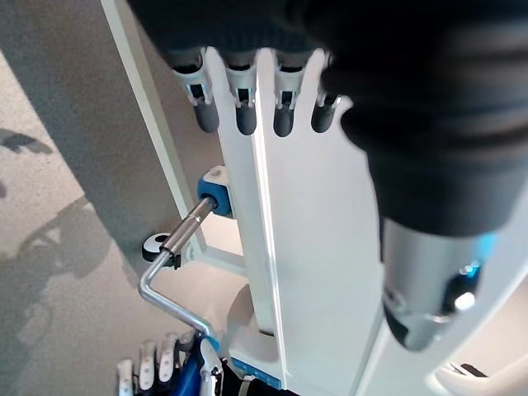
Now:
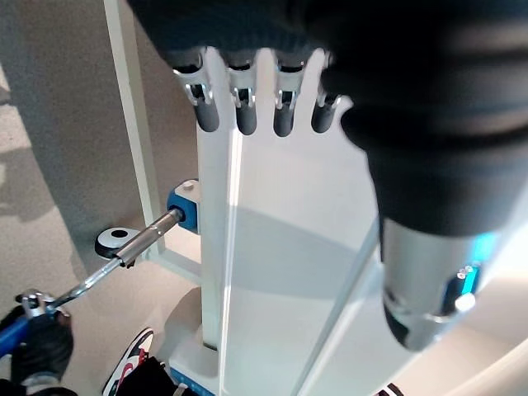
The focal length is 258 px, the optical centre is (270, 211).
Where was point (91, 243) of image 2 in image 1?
[139, 251]
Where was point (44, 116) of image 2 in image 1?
[74, 137]
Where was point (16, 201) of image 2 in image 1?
[64, 221]
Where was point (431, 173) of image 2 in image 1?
on the gripper
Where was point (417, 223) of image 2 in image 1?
on the gripper
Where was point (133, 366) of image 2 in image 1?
hidden
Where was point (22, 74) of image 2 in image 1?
[46, 100]
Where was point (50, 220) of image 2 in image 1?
[98, 234]
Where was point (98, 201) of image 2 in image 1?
[137, 211]
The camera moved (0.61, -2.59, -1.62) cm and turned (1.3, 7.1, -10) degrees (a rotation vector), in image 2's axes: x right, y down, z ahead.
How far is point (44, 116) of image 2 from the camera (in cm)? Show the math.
In image 1: (74, 137)
Lens distortion: small
Corrected for the turn = (74, 137) rotated by (-1.3, -7.1, 10) degrees = (38, 97)
Parallax in y = 97 - 116 = -19 px
Pixels from centre = 97 - 211 = -114 px
Depth = (focal length × move down - pixels from centre × move ahead) / parallax = (258 × (-2.59) - (-114) × (-1.62)) / (-19) = (-668.22 - 184.68) / (-19) = -852.9 / (-19) = 44.9 cm
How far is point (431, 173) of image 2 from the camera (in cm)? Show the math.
In image 1: it moves with the camera, so can't triangulate
Depth by eye ≈ 5.2 cm
